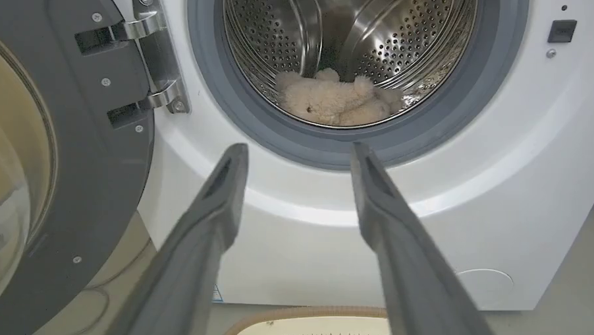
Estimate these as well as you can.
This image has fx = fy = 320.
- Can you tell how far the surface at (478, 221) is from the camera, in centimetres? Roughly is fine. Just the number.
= 43
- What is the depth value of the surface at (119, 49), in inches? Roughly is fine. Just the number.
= 12
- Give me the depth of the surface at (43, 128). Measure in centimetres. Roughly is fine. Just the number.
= 28
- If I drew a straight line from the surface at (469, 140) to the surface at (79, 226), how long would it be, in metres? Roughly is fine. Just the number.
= 0.44
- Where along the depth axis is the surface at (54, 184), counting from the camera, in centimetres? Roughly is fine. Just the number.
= 31
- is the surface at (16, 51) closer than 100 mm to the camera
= no
